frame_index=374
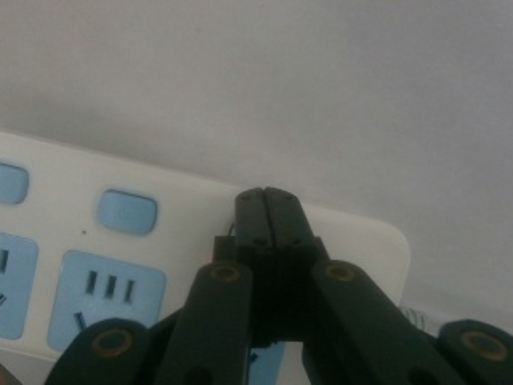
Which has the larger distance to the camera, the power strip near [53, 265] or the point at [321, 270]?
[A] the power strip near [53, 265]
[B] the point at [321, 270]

[A] the power strip near [53, 265]

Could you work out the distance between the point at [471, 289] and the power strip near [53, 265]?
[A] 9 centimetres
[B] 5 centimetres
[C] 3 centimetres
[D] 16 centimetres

[D] 16 centimetres

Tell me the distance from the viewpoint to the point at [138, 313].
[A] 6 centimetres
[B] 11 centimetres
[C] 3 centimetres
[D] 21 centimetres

[B] 11 centimetres

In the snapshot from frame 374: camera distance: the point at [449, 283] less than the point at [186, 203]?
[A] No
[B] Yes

[A] No

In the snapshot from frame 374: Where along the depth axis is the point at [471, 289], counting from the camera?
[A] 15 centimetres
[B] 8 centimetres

[A] 15 centimetres

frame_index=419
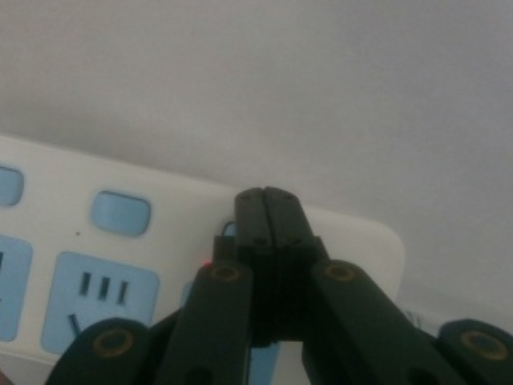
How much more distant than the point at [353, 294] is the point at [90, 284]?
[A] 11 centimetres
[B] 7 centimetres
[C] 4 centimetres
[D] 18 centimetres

[C] 4 centimetres

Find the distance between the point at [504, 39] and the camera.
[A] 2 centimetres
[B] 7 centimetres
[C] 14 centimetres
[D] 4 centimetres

[C] 14 centimetres

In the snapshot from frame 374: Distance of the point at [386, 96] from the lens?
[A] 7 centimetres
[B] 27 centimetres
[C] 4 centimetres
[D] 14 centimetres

[D] 14 centimetres

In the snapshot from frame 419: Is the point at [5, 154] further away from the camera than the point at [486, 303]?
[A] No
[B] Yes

[A] No

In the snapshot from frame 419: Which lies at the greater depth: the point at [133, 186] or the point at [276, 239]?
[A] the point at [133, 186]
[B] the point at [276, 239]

[A] the point at [133, 186]

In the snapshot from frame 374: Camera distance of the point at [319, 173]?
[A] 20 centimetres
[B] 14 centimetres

[B] 14 centimetres

